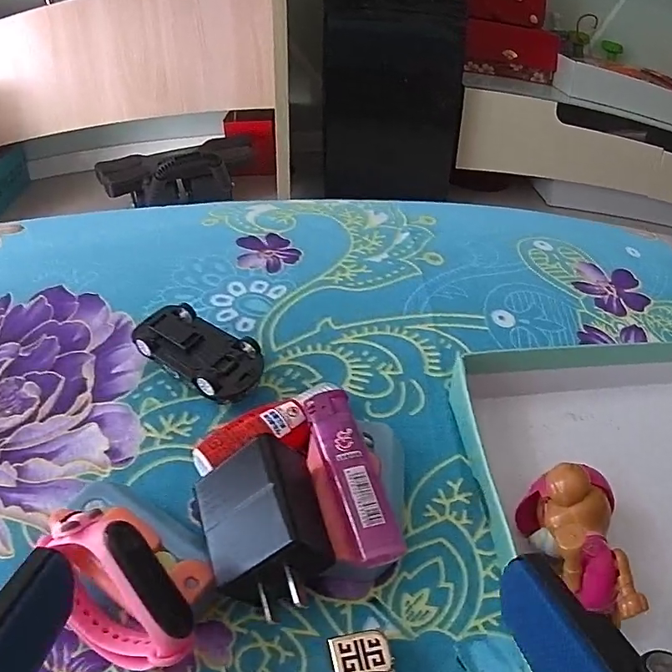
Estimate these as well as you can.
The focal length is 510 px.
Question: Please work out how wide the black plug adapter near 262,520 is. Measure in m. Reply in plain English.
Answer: That'd be about 0.042 m.

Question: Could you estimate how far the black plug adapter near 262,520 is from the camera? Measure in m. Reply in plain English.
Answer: Its depth is about 0.172 m.

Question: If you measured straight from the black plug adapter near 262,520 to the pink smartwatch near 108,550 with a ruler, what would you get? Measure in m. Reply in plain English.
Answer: Somewhere around 0.053 m.

